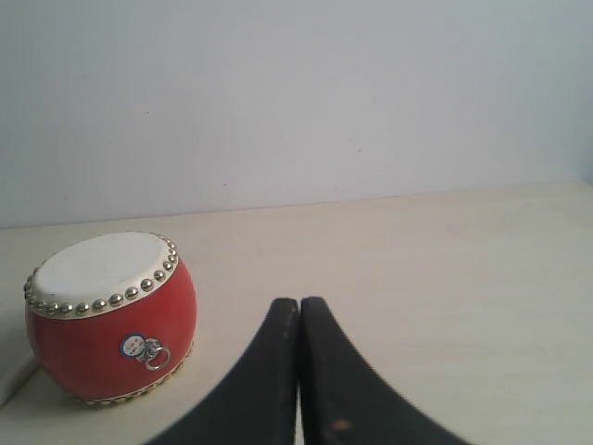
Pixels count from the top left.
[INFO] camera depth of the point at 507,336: 41.2cm.
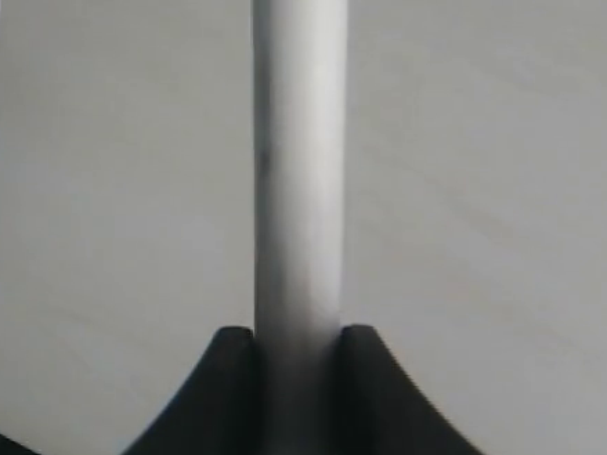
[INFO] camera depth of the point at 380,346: 10.9cm.
